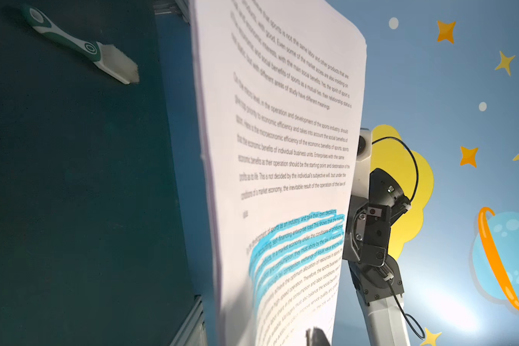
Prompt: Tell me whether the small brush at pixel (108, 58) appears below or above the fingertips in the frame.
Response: above

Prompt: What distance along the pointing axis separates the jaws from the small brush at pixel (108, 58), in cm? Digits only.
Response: 34.6

